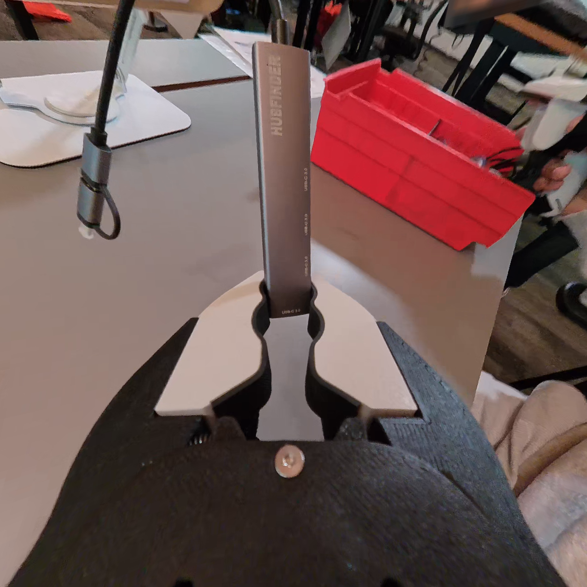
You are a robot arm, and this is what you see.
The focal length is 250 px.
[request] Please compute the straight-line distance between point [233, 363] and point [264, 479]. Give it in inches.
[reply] 1.4
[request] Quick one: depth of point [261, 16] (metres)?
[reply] 2.300
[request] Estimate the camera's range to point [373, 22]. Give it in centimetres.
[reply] 90.5
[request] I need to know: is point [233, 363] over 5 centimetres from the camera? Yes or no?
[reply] Yes
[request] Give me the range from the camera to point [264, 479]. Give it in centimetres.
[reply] 4.7
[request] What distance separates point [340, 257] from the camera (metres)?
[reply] 0.295
